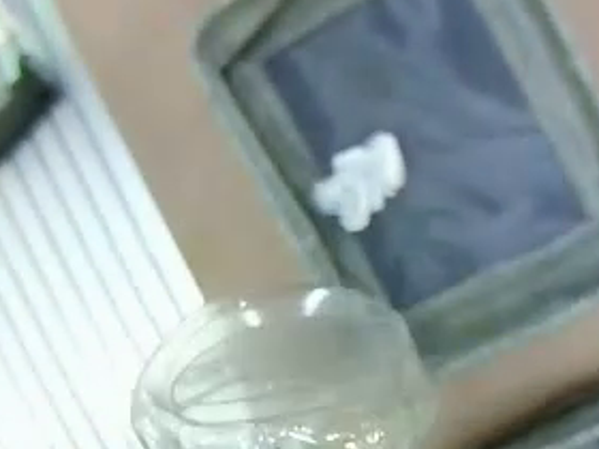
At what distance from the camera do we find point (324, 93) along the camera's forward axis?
56.3 centimetres

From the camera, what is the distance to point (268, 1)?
50.8 centimetres

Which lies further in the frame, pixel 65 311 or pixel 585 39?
pixel 65 311

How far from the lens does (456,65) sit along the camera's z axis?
548mm

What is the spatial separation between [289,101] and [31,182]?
32.7 centimetres

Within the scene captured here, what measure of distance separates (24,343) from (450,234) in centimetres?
45.6

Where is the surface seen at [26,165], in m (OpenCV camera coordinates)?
(-0.274, -0.064, 0.760)

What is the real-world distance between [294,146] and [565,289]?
22.1cm

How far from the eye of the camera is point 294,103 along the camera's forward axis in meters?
0.567

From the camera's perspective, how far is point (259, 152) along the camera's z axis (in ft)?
1.848

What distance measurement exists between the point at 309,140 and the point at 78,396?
381mm

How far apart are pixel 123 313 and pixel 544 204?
0.413 metres

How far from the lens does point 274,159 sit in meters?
0.571

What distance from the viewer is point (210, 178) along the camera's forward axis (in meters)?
0.584

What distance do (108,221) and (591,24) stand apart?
1.543 ft

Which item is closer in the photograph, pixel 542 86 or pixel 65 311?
pixel 542 86

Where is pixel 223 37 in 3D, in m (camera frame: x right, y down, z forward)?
(-0.050, -0.127, 0.518)

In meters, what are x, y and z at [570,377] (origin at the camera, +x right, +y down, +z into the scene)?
(0.202, 0.109, 0.552)

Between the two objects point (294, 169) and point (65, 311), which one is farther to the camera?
point (65, 311)

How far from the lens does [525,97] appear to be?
0.538 metres

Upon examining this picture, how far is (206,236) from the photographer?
588 millimetres

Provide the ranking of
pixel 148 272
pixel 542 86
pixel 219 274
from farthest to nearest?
pixel 148 272 → pixel 219 274 → pixel 542 86

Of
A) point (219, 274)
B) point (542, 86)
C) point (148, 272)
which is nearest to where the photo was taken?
point (542, 86)
